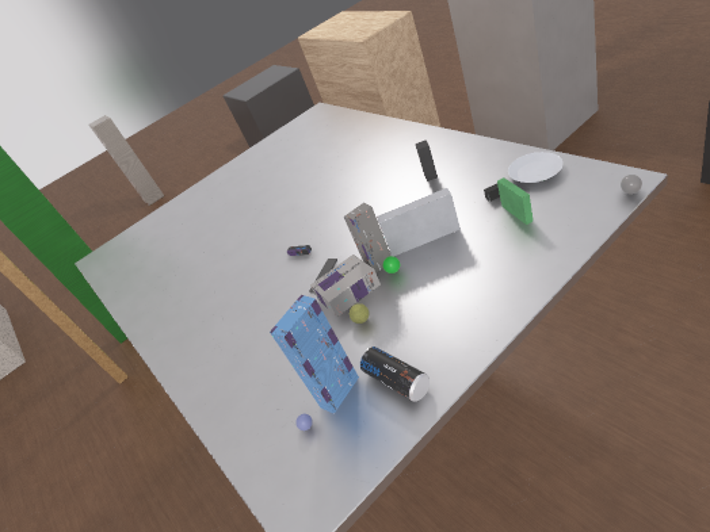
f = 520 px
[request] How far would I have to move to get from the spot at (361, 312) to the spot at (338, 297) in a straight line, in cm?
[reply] 7.2 centimeters
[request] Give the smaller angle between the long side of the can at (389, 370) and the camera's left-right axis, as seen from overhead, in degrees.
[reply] 44°
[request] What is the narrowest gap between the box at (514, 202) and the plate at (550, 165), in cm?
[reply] 6.7 centimeters
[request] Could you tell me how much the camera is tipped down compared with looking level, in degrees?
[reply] 38°
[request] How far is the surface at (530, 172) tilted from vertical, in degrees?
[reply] 90°
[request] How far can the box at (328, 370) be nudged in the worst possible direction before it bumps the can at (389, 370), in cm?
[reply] 1.2 centimeters
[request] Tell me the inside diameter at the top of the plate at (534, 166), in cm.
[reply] 12.9 centimeters
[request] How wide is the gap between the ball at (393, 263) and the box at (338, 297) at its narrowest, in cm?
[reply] 2.8 centimeters
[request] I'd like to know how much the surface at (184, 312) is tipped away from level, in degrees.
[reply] 0°
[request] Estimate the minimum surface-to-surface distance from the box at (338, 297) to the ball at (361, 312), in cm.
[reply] 3.4 centimeters
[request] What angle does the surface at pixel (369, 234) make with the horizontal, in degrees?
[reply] 90°
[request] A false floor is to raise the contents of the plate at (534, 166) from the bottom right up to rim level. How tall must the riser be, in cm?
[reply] 1.4 centimeters
